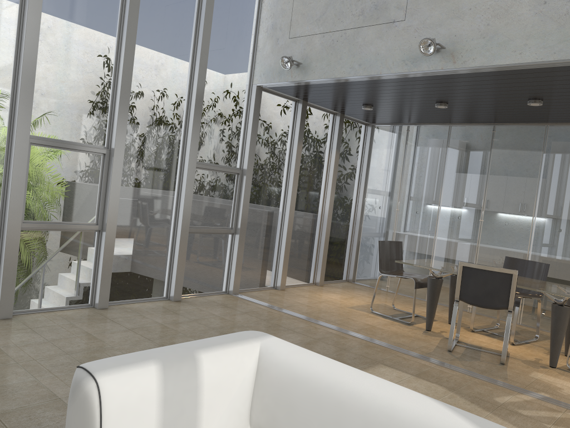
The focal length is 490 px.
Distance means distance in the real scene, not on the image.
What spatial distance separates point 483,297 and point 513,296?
0.26 metres

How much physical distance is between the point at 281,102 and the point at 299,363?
5.16 metres

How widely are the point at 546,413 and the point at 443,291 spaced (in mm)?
3724

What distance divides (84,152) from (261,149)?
2436mm

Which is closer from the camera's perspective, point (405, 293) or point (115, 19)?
point (115, 19)

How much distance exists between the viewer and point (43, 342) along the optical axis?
12.7 feet

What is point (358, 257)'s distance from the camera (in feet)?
27.5

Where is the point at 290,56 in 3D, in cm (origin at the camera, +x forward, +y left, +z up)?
(586, -7, 187)

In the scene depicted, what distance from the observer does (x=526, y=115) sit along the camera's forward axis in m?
6.12

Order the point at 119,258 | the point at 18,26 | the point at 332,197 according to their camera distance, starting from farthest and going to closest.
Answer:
1. the point at 332,197
2. the point at 119,258
3. the point at 18,26

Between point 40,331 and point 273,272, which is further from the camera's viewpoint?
point 273,272

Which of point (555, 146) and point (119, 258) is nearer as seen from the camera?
point (119, 258)

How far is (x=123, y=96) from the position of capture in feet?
16.1

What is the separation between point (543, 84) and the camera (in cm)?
469

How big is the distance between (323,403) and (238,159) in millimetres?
4683

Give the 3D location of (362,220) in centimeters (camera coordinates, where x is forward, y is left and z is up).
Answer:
(836, -131, -11)

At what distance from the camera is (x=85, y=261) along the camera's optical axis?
4935 mm

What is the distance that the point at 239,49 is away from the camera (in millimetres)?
6087

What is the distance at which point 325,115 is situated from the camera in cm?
750

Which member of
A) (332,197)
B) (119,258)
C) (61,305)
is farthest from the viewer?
(332,197)

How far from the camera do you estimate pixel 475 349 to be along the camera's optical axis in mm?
5141

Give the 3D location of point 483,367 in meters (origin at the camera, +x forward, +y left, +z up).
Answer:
(4.58, -1.84, -1.42)

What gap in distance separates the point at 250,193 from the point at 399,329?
2.53 metres
